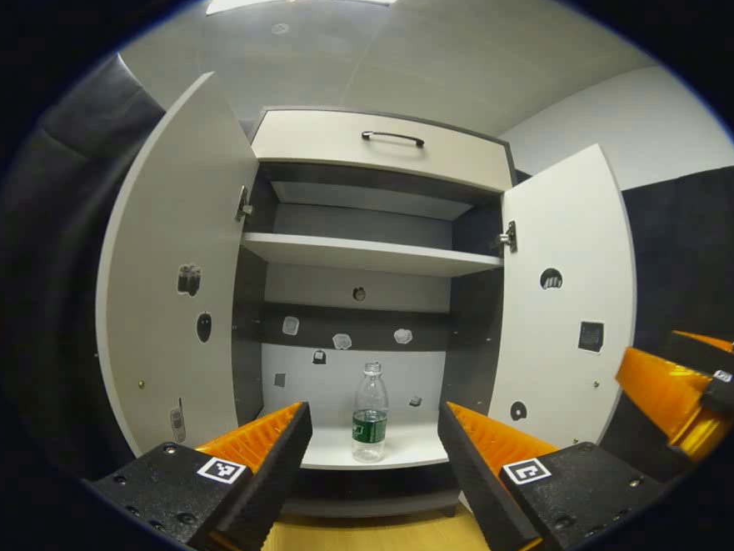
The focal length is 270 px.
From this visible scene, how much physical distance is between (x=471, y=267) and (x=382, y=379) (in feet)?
1.27

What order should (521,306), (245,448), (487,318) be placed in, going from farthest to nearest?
(487,318), (521,306), (245,448)

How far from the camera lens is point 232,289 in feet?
1.24

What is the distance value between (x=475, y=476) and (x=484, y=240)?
53.4cm

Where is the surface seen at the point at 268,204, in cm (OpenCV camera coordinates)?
(-22.5, -18.5, 56.2)

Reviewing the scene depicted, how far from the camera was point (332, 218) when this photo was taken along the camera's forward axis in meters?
0.68

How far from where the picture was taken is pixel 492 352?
44.8cm

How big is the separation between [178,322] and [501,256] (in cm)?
51.9

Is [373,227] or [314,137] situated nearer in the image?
[314,137]

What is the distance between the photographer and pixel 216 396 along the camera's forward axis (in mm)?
285

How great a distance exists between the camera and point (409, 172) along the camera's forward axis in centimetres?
42.3

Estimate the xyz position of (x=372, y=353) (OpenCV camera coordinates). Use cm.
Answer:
(1.4, 22.1, 64.4)

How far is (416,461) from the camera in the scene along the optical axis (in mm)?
376

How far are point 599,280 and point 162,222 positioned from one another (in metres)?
0.47

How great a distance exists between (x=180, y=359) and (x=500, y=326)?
1.628ft

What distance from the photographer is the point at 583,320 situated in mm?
251

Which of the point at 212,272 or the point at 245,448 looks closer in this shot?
the point at 245,448

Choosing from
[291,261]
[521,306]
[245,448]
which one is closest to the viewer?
[245,448]

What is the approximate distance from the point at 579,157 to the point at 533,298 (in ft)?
0.86

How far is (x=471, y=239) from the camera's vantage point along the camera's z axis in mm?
587

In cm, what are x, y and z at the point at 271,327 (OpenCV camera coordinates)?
(-24.1, 14.4, 62.4)

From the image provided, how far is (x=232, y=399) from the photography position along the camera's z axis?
0.34 m

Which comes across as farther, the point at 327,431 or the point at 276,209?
the point at 276,209
